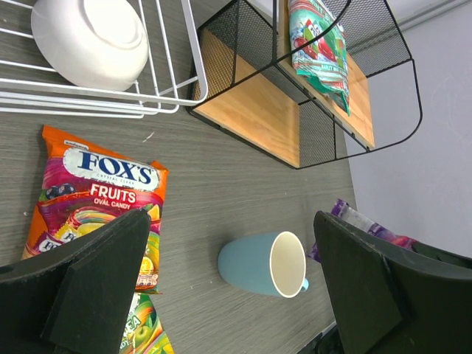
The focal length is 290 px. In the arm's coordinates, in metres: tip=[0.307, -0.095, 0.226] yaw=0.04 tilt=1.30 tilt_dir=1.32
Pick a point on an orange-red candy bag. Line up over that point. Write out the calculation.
Orange-red candy bag: at (92, 184)
Spot straight below the gripper: (79, 240)
Offset right in the picture: about -0.008 m (as if seen from straight overhead; perspective puts the point's pixel right of the landing spot)
Offset up in the picture: about 0.049 m
Picture right, in the arm's axes = (cos(yaw), sin(yaw)) = (cos(0.04), sin(0.04)) = (0.999, 0.040)
Picture up, in the arm's axes = (-sin(yaw), cos(yaw)) = (-0.040, 0.999)
Move = offset right * picture right + offset up * picture up = -0.008 * (0.999, 0.040) + 0.049 * (-0.040, 0.999) = (-0.010, 0.049) m
New position = tip + move = (0.307, -0.095) + (-0.010, 0.049) = (0.297, -0.046) m
Distance to move = sqrt((-0.010)^2 + 0.049^2) = 0.050 m
Already lined up (within 0.02 m)? 0.050 >= 0.02, so no
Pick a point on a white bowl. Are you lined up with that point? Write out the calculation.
White bowl: at (92, 40)
Spot straight below the gripper: (79, 240)
Offset right in the picture: about -0.041 m (as if seen from straight overhead; perspective puts the point's pixel right of the landing spot)
Offset up in the picture: about 0.169 m
Picture right, in the arm's axes = (cos(yaw), sin(yaw)) = (cos(0.04), sin(0.04)) = (0.999, 0.040)
Picture up, in the arm's axes = (-sin(yaw), cos(yaw)) = (-0.040, 0.999)
Move = offset right * picture right + offset up * picture up = -0.041 * (0.999, 0.040) + 0.169 * (-0.040, 0.999) = (-0.048, 0.167) m
New position = tip + move = (0.307, -0.095) + (-0.048, 0.167) = (0.259, 0.072) m
Distance to move = sqrt((-0.048)^2 + 0.167^2) = 0.174 m
Lined up (within 0.02 m)? 0.174 >= 0.02, so no
